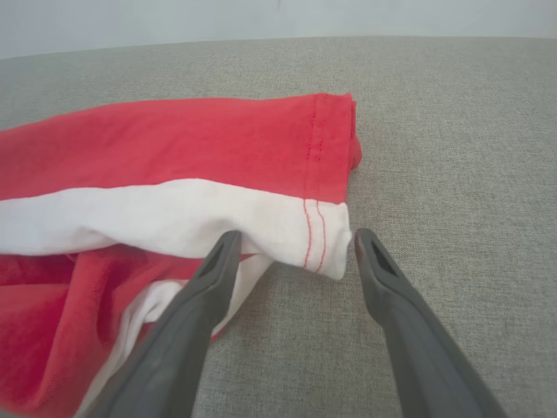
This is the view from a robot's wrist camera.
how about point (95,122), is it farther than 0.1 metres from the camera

Yes.

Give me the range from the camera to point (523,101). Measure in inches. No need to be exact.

Roughly 8 inches.

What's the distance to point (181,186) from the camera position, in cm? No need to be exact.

Roughly 12 centimetres.

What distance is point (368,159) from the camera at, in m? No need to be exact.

Roughly 0.19 metres.

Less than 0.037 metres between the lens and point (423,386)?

No.

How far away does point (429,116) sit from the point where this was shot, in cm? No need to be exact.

Roughly 21 centimetres.

